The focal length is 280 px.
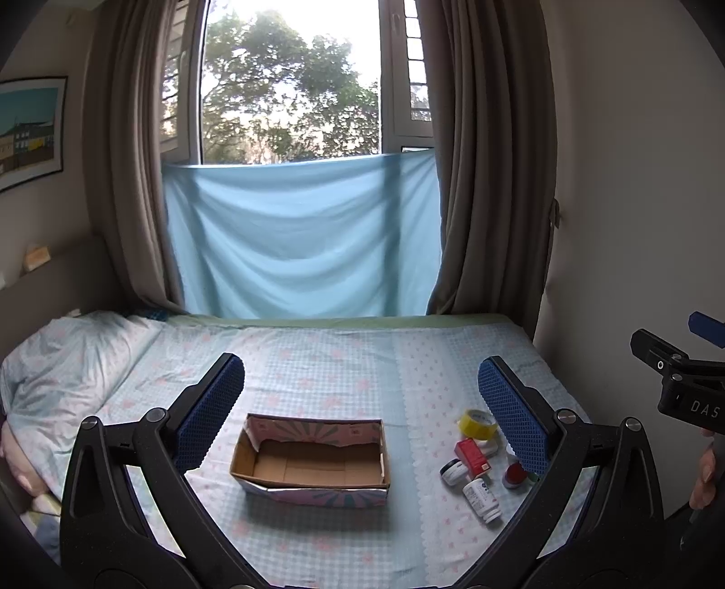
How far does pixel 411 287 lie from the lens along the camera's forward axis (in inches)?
50.78

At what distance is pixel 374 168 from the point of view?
1.086 m

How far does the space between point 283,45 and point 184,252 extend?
1110 mm

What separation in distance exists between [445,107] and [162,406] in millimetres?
1362

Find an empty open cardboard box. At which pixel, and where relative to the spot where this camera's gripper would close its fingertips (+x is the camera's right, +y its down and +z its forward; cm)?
(313, 462), offset (-11.3, 39.3, 40.8)

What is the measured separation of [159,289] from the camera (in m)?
1.014

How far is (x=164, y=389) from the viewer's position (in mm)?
696

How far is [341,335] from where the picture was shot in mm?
989

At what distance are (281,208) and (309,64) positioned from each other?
0.668m

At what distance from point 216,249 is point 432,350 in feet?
3.452

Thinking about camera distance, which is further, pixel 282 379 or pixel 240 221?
pixel 240 221

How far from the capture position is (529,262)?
3.286 feet

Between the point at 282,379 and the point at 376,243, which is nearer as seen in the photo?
the point at 282,379

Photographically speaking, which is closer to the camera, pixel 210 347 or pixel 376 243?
pixel 210 347

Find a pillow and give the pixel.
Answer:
(68, 362)

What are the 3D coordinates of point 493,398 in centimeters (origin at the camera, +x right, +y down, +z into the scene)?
(5.0, 4.6, 9.1)

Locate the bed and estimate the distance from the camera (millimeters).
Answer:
(340,362), 866 millimeters

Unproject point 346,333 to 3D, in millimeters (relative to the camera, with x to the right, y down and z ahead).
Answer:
(-55, 200, 1004)

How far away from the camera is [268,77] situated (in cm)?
94.9

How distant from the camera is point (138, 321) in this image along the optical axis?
0.912 metres
